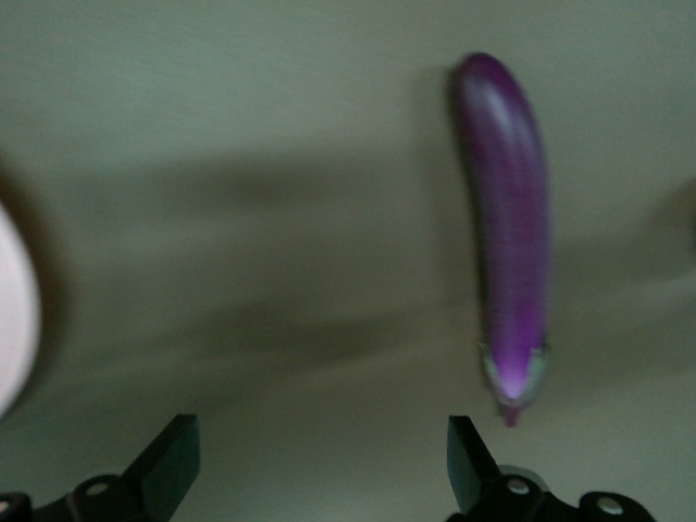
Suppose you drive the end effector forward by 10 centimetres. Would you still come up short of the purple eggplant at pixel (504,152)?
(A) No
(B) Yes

A

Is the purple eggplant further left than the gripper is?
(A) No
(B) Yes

A

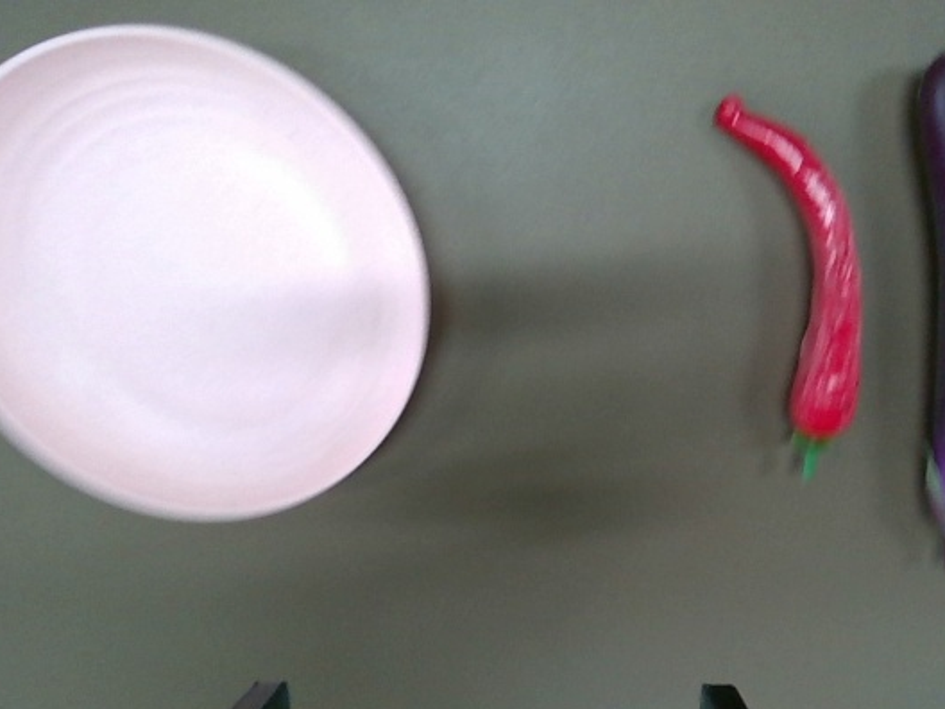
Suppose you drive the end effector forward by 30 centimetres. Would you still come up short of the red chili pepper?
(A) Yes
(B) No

B

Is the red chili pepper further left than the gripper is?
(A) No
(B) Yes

A

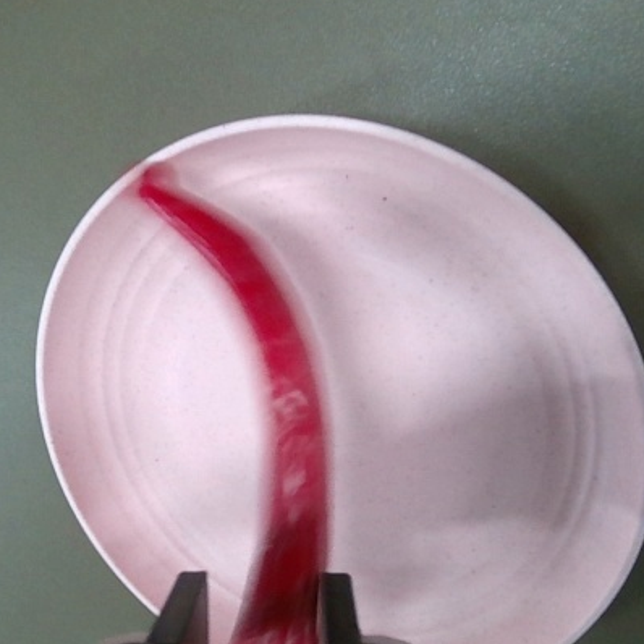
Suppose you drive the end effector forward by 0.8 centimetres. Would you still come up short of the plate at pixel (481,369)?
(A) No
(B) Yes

B

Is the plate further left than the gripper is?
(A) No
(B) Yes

A

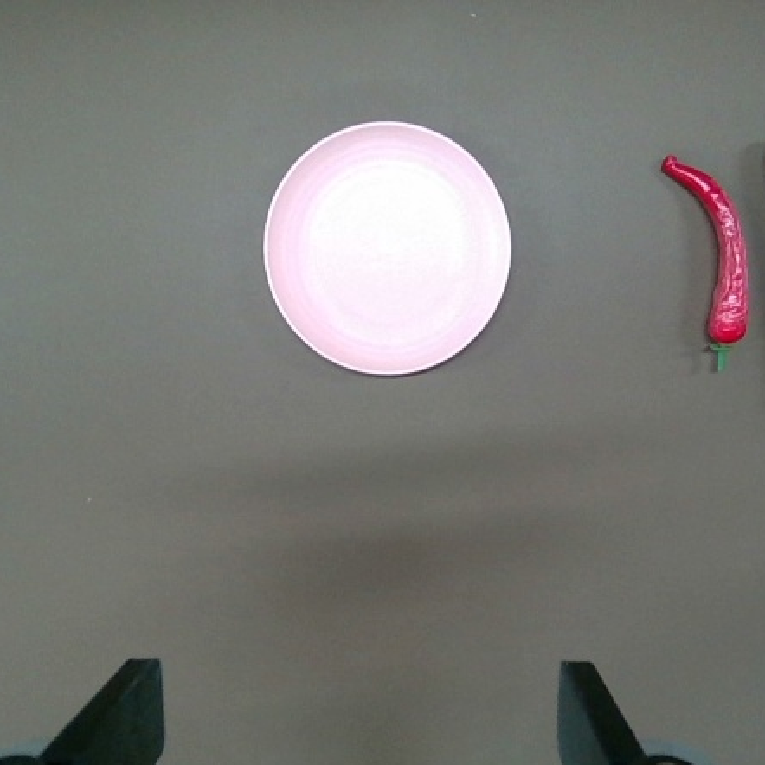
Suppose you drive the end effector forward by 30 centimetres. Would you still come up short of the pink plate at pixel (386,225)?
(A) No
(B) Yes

B

